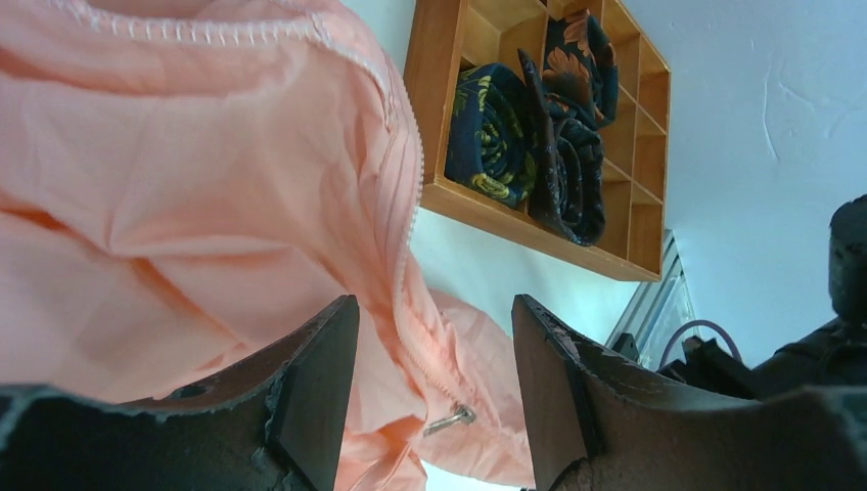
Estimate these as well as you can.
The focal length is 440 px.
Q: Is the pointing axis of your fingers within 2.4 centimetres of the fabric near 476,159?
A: No.
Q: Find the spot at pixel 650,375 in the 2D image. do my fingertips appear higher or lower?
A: Higher.
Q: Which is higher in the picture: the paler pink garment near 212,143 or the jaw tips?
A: The paler pink garment near 212,143.
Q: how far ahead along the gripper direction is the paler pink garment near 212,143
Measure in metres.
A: 0.058 metres.
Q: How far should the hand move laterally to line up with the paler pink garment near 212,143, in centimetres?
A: 8.6 centimetres to the left.
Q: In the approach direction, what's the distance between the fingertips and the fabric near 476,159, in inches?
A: 4.6 inches.
